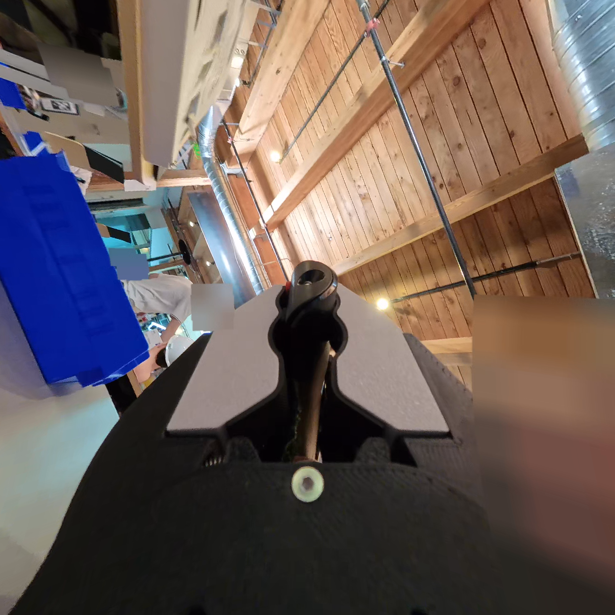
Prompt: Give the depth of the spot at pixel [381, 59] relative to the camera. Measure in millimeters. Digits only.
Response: 1852

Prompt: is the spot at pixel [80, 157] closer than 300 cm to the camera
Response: Yes.

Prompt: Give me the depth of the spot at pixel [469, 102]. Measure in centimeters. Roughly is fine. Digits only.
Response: 201

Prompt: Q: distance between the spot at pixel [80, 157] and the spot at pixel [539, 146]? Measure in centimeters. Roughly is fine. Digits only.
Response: 340

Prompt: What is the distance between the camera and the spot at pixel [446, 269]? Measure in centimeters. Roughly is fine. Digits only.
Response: 257

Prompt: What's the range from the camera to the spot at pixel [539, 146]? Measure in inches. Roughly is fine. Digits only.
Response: 71

